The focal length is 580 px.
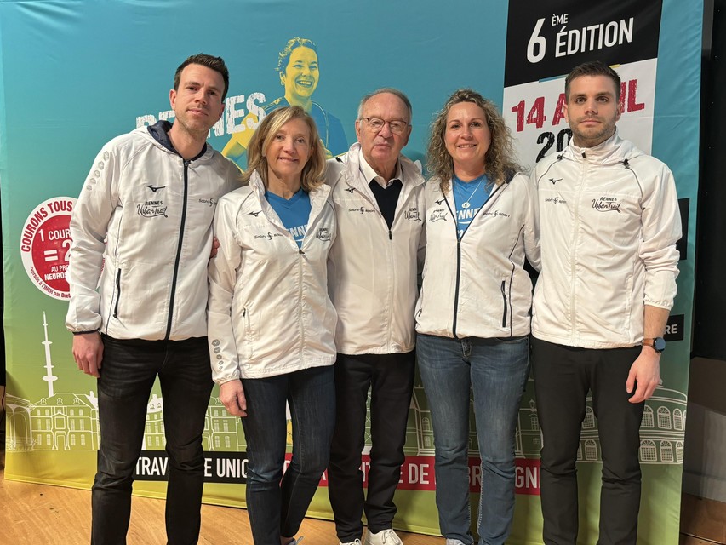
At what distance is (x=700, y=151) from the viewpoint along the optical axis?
2.43 meters

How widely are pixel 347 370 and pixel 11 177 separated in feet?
6.61

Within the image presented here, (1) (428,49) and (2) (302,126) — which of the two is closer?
(2) (302,126)

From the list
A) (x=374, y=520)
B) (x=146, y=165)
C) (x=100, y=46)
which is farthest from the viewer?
(x=100, y=46)

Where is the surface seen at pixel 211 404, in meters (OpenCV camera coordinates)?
(-0.72, 0.63, 2.76)

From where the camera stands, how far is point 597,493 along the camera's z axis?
243 centimetres

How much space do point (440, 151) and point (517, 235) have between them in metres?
0.44

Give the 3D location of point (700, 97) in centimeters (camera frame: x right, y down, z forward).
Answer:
(137, -71, 236)

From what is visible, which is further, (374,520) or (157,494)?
(157,494)

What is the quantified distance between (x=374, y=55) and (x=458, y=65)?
14.4 inches

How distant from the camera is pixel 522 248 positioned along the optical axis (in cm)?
209

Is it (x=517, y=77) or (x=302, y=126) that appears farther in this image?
(x=517, y=77)

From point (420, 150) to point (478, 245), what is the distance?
715 millimetres

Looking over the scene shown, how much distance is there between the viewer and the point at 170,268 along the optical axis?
1866mm

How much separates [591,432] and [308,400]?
127cm

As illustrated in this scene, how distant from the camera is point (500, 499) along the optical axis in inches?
81.7

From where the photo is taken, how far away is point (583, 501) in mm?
2461

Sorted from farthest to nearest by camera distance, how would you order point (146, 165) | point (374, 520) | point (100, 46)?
point (100, 46) > point (374, 520) > point (146, 165)

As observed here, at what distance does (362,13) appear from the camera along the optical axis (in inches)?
100

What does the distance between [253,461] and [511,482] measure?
92 cm

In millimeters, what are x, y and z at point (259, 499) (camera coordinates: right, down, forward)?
(-345, 755, 1944)

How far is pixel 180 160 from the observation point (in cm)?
190

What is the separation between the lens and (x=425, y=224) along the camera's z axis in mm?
2159
